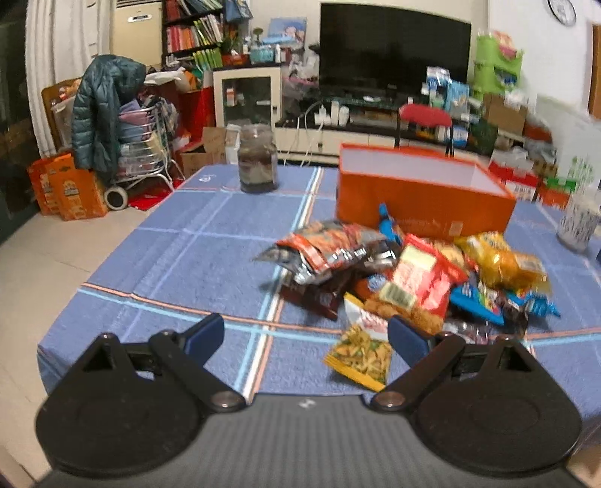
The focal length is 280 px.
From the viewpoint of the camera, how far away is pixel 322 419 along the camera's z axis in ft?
0.175

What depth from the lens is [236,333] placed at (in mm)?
279

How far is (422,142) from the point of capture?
148.4 cm

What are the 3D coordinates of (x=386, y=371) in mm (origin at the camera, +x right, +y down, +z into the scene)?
(70, 112, 234)

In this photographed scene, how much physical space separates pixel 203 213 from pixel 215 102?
62.85 inches

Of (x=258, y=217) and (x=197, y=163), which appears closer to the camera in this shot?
(x=258, y=217)

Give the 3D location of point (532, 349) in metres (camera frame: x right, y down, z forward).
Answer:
(0.272, 0.123, 0.246)

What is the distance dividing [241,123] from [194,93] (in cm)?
41.8

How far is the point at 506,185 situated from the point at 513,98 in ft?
2.057

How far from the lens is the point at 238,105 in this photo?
67.95 inches

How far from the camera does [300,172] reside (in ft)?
2.115

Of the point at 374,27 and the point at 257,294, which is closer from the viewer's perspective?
the point at 257,294

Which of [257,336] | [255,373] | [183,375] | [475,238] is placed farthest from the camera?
[475,238]

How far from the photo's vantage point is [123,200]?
4.271ft

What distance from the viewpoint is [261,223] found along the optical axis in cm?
45.5

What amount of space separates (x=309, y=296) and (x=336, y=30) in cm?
189.7

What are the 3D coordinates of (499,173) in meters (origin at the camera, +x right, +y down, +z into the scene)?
(1.104, -0.444, 1.325)

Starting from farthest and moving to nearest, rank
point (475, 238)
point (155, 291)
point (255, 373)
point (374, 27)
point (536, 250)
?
point (374, 27) → point (536, 250) → point (475, 238) → point (155, 291) → point (255, 373)

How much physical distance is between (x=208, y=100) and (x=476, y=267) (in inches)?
75.20

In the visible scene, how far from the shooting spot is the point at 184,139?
1.602 metres

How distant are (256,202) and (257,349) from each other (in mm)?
316

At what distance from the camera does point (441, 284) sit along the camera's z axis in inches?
9.97
